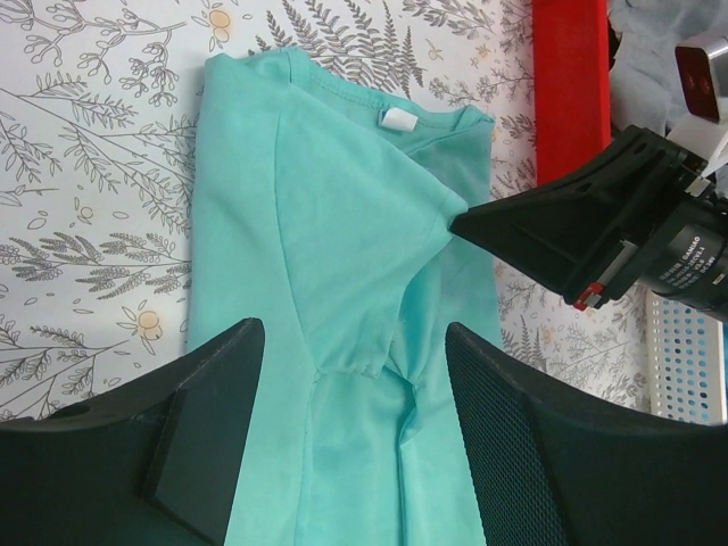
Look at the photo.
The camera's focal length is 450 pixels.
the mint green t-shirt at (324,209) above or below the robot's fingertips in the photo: above
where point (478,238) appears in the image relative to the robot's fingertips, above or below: above
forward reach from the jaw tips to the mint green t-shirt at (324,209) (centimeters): 12.8
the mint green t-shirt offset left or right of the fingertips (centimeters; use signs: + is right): -1.8
